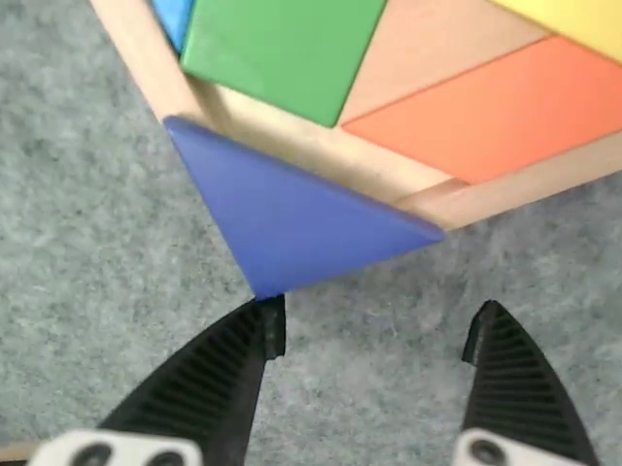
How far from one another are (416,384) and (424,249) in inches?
1.97

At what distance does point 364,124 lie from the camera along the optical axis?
0.328ft

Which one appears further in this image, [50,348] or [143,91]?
[50,348]

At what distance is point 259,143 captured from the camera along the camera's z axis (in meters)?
0.11

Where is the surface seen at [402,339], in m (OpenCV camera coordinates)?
(0.030, 0.035, 0.137)

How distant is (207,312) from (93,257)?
0.117 ft

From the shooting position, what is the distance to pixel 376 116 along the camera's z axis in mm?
99

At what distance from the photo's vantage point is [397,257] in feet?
0.41

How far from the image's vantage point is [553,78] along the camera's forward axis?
0.315 ft

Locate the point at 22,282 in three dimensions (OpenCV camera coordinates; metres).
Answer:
(-0.082, 0.016, 0.129)

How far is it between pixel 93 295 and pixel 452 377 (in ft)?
0.38

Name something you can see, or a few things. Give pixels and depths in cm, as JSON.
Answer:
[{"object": "square wooden tray", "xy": [160, 70], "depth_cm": 9.6}]

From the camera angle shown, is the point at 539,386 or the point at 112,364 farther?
the point at 112,364

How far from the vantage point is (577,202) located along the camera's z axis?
0.391 ft

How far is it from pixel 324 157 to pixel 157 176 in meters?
0.04

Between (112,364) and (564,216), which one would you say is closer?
(564,216)

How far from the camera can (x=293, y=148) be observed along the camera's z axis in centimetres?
11.0

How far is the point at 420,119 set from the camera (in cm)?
10.0
